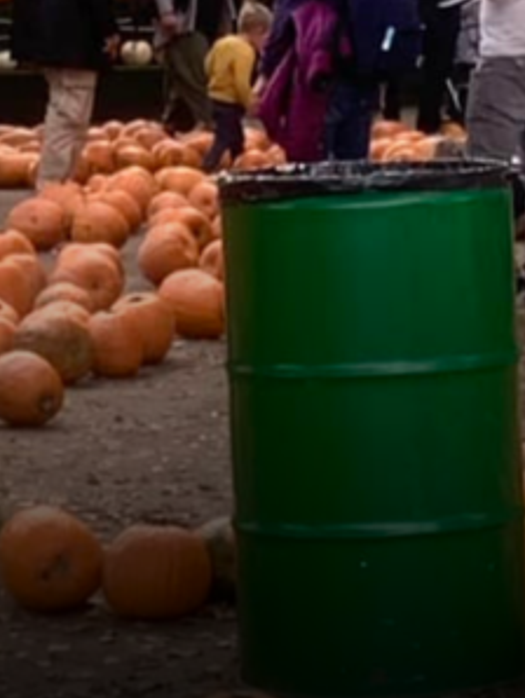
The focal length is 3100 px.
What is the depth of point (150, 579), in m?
7.30
